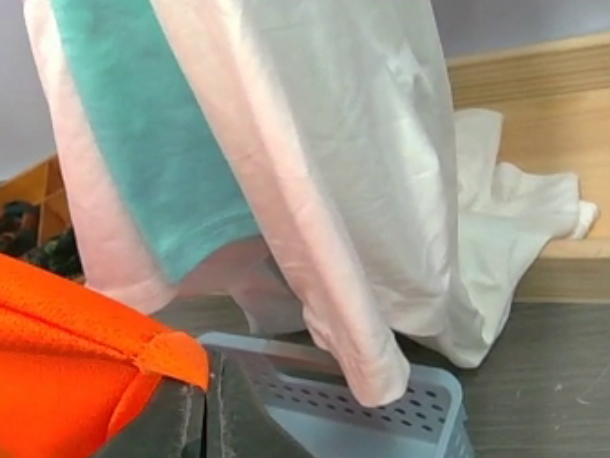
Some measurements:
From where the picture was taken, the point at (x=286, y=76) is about 24 cm away.
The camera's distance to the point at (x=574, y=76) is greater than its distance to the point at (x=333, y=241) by 40 cm.
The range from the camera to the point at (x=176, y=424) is 10 cm.
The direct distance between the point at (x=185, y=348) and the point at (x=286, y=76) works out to 13 cm.
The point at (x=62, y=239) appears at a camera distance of 70 cm.
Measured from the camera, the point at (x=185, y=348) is 14 cm away.
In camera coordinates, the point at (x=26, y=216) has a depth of 79 cm.
